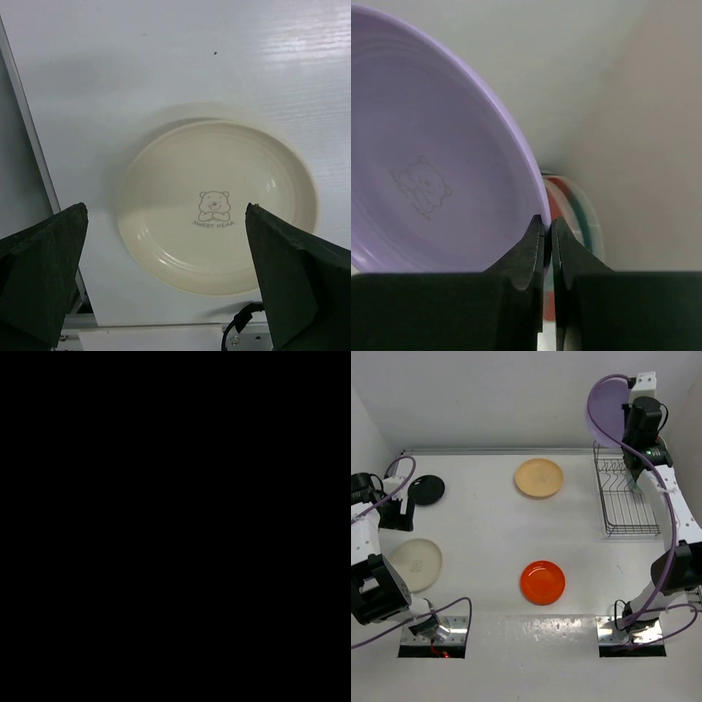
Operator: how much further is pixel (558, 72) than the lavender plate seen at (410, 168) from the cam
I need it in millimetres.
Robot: The camera's distance to pixel (558, 72) is greater than its distance to the lavender plate seen at (410, 168) by 289 millimeters.
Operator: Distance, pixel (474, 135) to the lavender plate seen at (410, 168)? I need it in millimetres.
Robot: Pixel (474, 135) and the lavender plate seen at (410, 168) are 56 millimeters apart.
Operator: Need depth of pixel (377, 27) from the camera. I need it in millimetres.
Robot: The z-distance from the camera to pixel (377, 27) is 129 millimeters.
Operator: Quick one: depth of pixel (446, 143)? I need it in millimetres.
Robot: The photo places pixel (446, 143) at a depth of 156 millimeters.
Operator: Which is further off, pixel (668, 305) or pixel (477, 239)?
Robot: Comparing pixel (668, 305) with pixel (477, 239), the object at greater depth is pixel (477, 239).
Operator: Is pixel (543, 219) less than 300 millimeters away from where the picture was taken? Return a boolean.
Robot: true
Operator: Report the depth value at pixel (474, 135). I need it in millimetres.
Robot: In this image, the depth of pixel (474, 135) is roughly 145 millimeters.
